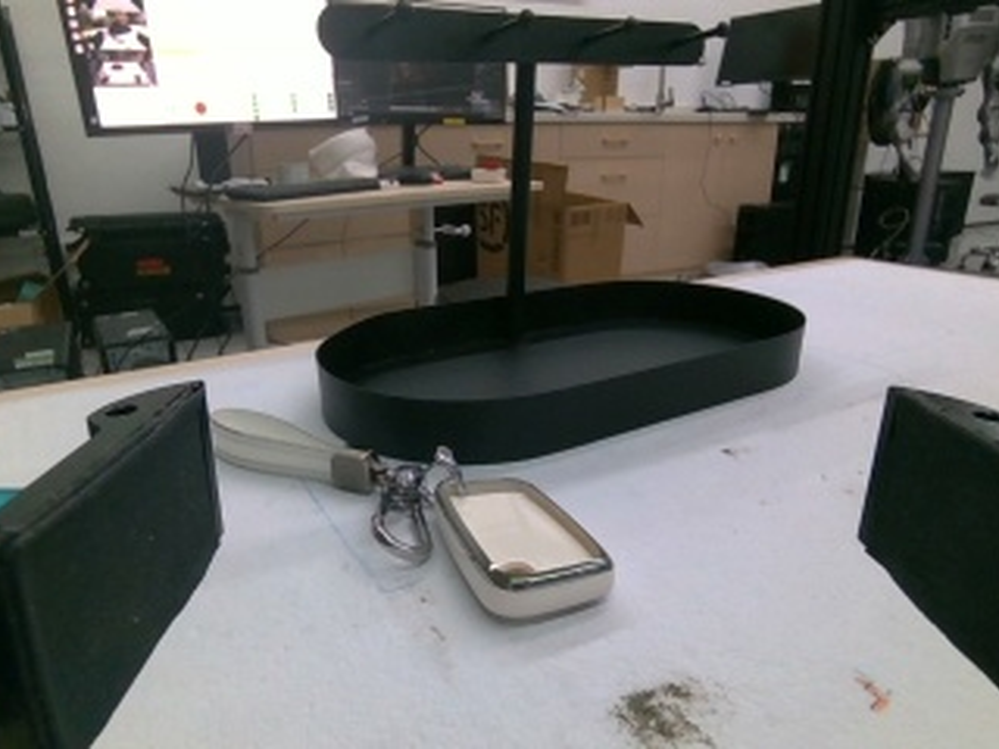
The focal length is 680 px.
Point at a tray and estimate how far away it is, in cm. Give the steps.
Location: (501, 379)
Endpoints: (321, 404), (801, 337)
Apparent size = √((801 − 321)² + (404 − 337)²) = 485 px
True size ≈ 25.6 cm
Depth = focal length × true size / apparent size = 680 × 25.6 / 485 = 35.9 cm
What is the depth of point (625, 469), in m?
0.287
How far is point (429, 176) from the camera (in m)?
1.800
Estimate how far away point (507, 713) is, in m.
0.167
